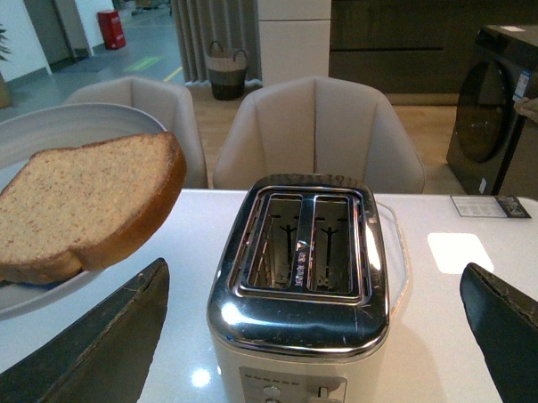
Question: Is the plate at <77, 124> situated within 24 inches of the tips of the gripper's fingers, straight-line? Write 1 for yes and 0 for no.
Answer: 1

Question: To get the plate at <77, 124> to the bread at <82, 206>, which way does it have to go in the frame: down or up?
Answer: down

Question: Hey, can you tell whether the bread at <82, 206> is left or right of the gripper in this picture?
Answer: left

